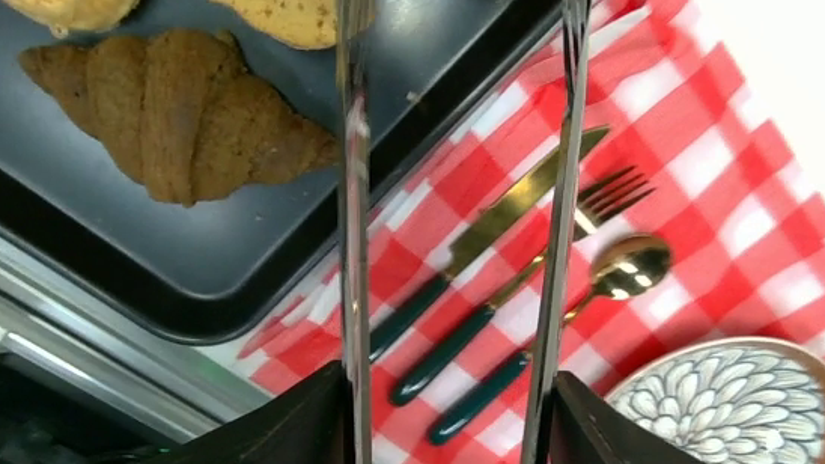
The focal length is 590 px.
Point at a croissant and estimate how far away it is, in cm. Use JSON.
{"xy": [188, 124], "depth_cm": 22.4}
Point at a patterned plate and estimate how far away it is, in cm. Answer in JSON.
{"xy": [753, 406], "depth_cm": 40.2}
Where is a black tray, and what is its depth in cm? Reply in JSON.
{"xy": [197, 273], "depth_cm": 30.3}
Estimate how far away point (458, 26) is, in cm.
27.2
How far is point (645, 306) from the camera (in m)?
0.353
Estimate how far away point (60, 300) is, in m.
0.293
